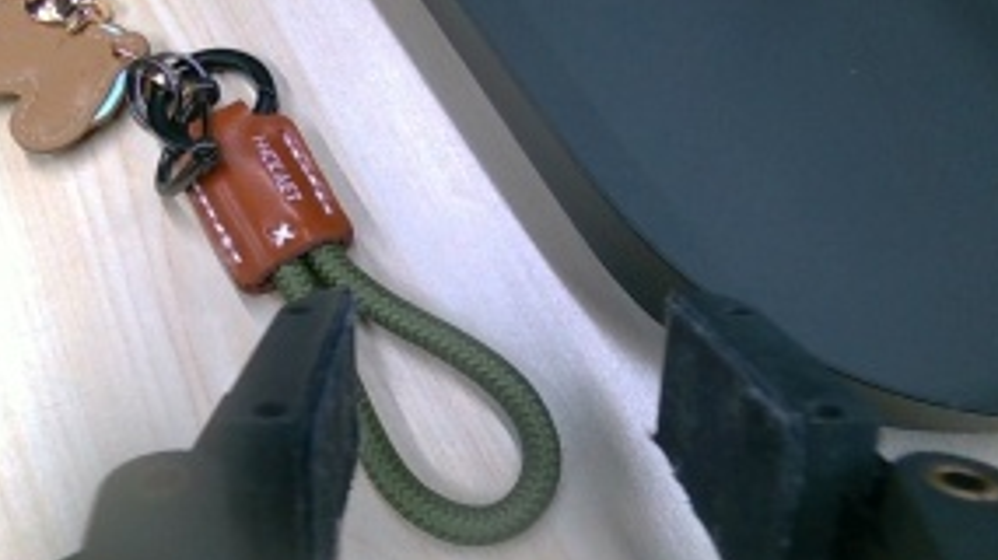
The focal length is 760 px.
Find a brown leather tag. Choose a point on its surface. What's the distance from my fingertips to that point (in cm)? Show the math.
Where the fingertips would meet: pixel (503, 344), depth: about 11.2 cm
Brown leather tag: pixel (267, 204), depth: about 14.8 cm
Ahead = object depth - fingertip depth = 14.8 - 11.2 = 3.6 cm
Right of the fingertips: about -4.3 cm
Down from the fingertips: about -2.5 cm
Total distance = sqrt(ahead^2 + right^2 + down^2) = sqrt(3.6^2 + (-4.3)^2 + (-2.5)^2) = 6.1 cm
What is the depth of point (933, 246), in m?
0.140
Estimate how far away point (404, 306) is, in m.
0.147
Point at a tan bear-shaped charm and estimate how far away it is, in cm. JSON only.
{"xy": [50, 54], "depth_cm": 16.8}
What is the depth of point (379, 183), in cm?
15.7
